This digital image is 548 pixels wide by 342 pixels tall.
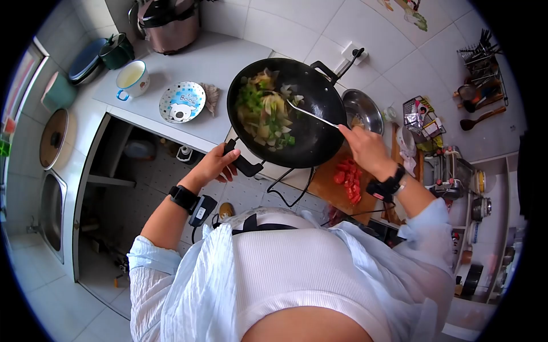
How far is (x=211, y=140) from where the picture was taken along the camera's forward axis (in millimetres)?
594

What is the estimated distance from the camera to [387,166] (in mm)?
286

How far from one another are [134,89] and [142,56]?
1.304 feet

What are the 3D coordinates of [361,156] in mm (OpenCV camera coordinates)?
(191, -38, 305)

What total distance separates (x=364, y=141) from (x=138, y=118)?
2.507ft

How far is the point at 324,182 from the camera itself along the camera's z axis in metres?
0.655

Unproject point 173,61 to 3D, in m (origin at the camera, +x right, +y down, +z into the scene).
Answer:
(-0.432, -0.546, 0.622)

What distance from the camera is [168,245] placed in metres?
0.282

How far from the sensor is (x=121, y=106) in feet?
1.738

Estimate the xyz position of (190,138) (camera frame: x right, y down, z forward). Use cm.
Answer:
(-26.2, -13.1, 57.5)

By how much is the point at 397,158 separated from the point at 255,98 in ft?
2.578

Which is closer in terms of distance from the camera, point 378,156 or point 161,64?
point 378,156

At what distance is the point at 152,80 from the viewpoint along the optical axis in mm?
604

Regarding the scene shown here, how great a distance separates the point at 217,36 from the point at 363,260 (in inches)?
39.65

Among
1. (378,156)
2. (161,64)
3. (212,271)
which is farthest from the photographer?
(161,64)

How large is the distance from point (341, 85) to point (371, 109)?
7.60 inches

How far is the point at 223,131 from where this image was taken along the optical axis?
613 millimetres

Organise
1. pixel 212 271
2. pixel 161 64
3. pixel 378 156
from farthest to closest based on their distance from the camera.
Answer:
1. pixel 161 64
2. pixel 378 156
3. pixel 212 271

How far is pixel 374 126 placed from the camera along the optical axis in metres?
0.702

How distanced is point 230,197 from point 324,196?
82.0 cm

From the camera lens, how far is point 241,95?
0.465 m

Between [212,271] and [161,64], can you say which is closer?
[212,271]
